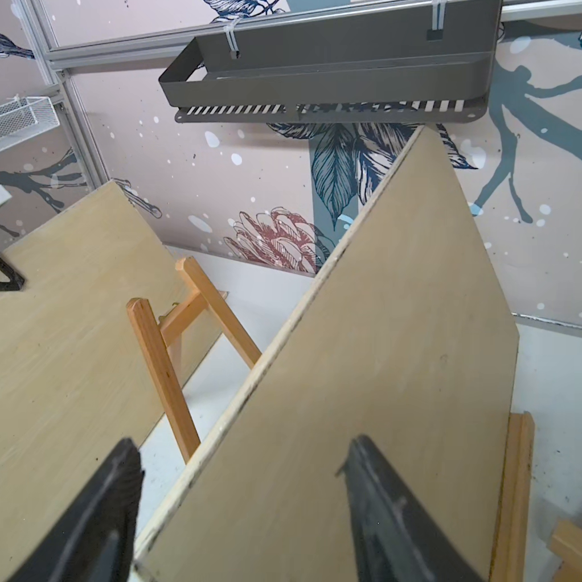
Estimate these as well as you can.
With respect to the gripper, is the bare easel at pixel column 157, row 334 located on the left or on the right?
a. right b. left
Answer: b
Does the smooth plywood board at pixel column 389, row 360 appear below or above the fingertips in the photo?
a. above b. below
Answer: a
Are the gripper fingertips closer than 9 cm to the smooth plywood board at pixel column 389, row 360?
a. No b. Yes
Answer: a
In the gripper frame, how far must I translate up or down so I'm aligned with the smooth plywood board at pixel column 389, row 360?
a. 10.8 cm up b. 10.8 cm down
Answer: b
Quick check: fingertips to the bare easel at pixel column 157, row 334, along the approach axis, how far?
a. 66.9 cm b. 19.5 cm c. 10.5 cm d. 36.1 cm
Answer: b
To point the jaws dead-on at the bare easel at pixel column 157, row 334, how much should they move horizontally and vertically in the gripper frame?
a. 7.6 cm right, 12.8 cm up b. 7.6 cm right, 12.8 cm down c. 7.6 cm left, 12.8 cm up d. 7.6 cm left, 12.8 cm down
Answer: d
